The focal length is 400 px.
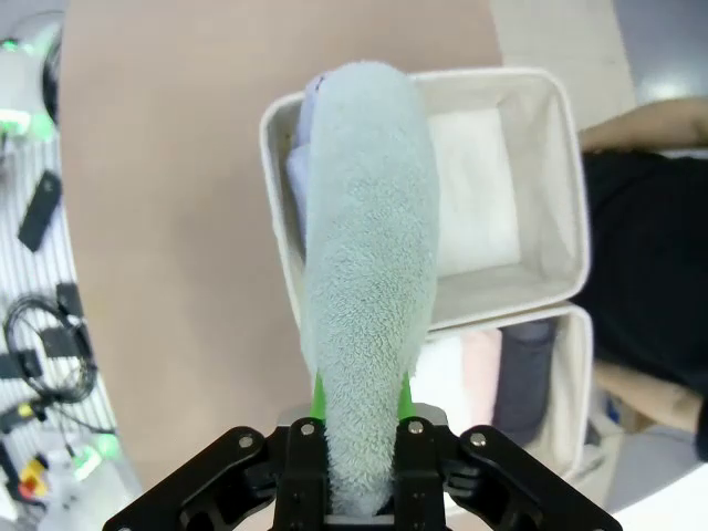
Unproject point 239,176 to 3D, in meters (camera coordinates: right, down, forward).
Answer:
(-0.134, -0.116, 0.447)

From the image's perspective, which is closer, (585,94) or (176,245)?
(176,245)

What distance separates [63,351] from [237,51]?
60.7 cm

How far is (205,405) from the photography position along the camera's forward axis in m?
0.497

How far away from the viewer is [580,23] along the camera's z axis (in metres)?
1.215

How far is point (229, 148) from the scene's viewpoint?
0.441 metres

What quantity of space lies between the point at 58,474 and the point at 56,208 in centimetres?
52.5

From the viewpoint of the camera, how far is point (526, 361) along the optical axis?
42.1 centimetres

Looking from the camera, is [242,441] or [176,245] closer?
[242,441]

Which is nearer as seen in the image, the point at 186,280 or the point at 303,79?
the point at 303,79

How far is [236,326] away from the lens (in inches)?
18.88

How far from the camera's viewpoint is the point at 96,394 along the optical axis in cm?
64.1

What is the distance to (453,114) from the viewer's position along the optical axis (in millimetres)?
440

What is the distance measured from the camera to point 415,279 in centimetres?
13.8

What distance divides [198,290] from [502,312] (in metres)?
0.348

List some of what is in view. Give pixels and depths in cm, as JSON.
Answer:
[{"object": "pale pink roll", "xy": [477, 366], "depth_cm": 41.5}, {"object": "grey-teal cone towel", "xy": [366, 278], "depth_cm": 13.2}, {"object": "dark grey roll", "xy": [520, 366], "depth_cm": 42.4}, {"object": "white roll", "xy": [444, 371], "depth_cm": 35.6}]

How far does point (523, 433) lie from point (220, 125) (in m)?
0.529

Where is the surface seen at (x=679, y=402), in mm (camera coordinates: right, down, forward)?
(456, 177, 409)
